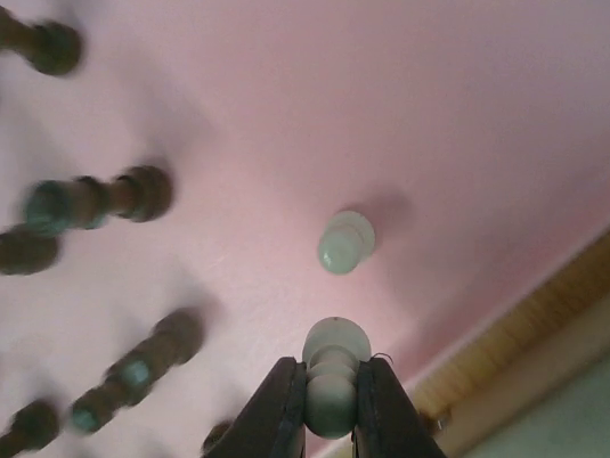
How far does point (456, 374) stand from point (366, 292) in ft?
0.122

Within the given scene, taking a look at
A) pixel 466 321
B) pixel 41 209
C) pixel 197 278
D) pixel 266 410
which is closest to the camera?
pixel 266 410

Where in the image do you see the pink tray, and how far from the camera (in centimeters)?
[477,89], 12.0 centimeters

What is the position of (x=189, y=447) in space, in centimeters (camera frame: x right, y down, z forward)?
(-4.0, 7.6, 15.6)

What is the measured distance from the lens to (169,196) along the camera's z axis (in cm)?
14.2

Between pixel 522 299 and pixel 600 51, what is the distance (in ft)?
0.231

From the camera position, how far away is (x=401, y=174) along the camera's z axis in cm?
12.8

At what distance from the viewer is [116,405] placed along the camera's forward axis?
0.461 feet

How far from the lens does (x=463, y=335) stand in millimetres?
121

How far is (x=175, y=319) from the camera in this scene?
0.145m

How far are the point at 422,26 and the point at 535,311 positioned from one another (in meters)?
0.088

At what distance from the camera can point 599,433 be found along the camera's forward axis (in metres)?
0.106

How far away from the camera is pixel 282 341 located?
14.3cm

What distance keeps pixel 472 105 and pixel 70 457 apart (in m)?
0.184

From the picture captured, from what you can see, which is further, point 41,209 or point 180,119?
point 180,119

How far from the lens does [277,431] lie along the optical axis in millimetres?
62

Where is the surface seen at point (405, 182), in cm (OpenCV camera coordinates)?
(2.9, -1.3, 12.8)

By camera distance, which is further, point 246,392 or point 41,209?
point 246,392
